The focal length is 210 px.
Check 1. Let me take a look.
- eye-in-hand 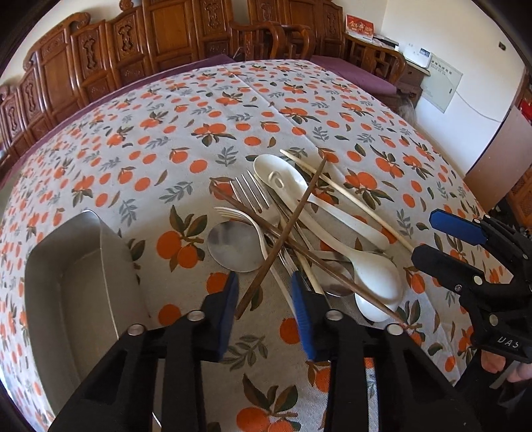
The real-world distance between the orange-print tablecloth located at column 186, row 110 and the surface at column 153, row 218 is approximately 0.220 meters.
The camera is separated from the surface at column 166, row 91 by 0.343 meters.
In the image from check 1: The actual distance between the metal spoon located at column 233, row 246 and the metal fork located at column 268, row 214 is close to 0.043 meters.
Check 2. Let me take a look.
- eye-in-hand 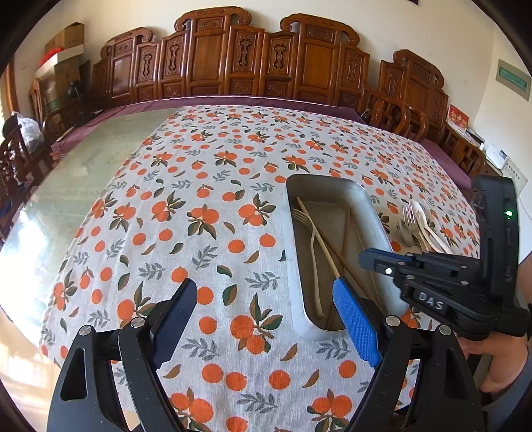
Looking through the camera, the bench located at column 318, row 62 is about 0.958 meters away.
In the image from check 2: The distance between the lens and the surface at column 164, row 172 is 0.347 meters.
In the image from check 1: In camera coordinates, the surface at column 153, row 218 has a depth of 0.182 meters.
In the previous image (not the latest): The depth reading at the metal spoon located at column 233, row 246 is 0.170 meters.
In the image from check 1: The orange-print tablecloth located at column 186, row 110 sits 0.290 meters from the camera.
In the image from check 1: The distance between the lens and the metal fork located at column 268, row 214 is 0.185 meters.
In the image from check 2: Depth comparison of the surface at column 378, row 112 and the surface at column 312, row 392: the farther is the surface at column 378, row 112.
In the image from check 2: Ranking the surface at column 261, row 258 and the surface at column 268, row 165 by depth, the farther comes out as the surface at column 268, row 165.
